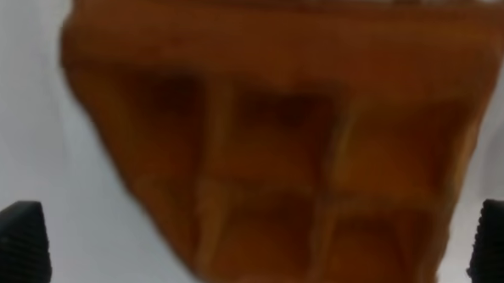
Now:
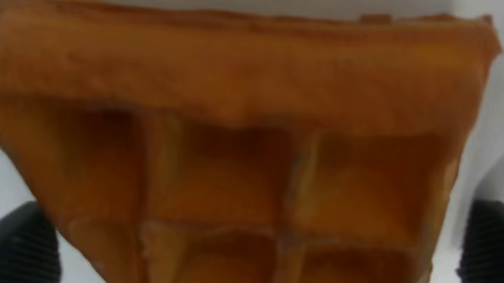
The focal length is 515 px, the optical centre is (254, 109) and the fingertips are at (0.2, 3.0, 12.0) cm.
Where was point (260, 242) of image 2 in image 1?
[296, 202]
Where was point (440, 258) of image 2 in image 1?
[457, 230]
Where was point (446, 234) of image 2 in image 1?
[463, 202]
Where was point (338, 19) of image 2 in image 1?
[373, 0]
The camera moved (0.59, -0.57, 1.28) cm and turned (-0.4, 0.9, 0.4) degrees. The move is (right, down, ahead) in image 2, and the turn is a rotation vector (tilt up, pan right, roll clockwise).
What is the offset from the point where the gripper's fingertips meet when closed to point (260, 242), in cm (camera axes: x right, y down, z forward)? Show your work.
Same point in image 1: (296, 202)
Lens distortion: small
Corrected for the turn = (296, 202) rotated by (0.4, -0.9, -0.4) degrees = (288, 198)
Disparity in y = 198 - 242 = -44 px
Pixels from centre = 198 - 109 = 89 px
Depth = (focal length × move down - pixels from centre × move ahead) / disparity = (515 × (-0.57) - 89 × 1.28) / (-44) = (-293.55 - 113.92) / (-44) = -407.47 / (-44) = 9.3 cm
Right of the camera = (x - centre x) × depth / focal length = (260 - 254) × 9.3 / 515 = 0.1 cm
Down from the camera = (y - centre y) × depth / focal length = (242 - 109) × 9.3 / 515 = 2.4 cm
From the fingertips = (right, down, depth) - fingertips = (0.1, 2.4, 9.3) - (0.2, 3.0, 12.0) = (-0.1, -0.6, -2.7) cm
Between the fingers? maybe
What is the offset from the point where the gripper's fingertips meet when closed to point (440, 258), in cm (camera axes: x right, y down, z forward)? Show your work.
Same point in image 1: (457, 230)
Lens distortion: small
Corrected for the turn = (457, 230) rotated by (0.4, -0.9, -0.4) degrees = (448, 224)
Disparity in y = 224 - 258 = -34 px
Pixels from centre = 224 - 109 = 115 px
Depth = (focal length × move down - pixels from centre × move ahead) / disparity = (515 × (-0.57) - 115 × 1.28) / (-34) = (-293.55 - 147.2) / (-34) = -440.75 / (-34) = 13.0 cm
Right of the camera = (x - centre x) × depth / focal length = (440 - 254) × 13.0 / 515 = 4.7 cm
Down from the camera = (y - centre y) × depth / focal length = (258 - 109) × 13.0 / 515 = 3.8 cm
From the fingertips = (right, down, depth) - fingertips = (4.7, 3.8, 13.0) - (0.2, 3.0, 12.0) = (4.5, 0.8, 1.0) cm
Between the fingers? maybe
